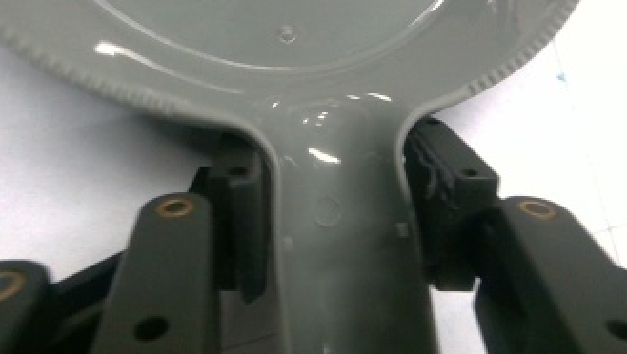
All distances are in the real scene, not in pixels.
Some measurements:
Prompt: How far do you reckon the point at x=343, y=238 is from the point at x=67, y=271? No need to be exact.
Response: Roughly 6 cm in a straight line.

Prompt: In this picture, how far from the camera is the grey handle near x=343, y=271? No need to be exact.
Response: The grey handle near x=343, y=271 sits about 9 cm away.

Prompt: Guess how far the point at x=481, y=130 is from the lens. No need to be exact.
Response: I'd say 12 cm.

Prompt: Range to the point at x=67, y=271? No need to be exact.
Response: It's roughly 9 cm from the lens.

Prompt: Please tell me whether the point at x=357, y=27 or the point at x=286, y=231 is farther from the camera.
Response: The more distant is the point at x=357, y=27.

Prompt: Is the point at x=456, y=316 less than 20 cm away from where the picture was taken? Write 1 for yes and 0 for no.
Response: 1

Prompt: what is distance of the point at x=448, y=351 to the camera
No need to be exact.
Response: 11 cm or so.

